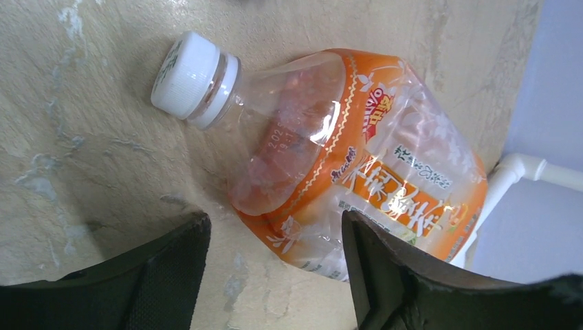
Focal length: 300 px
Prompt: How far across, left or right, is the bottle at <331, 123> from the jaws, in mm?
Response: 22mm right

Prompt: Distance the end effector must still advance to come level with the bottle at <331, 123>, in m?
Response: 0.011m

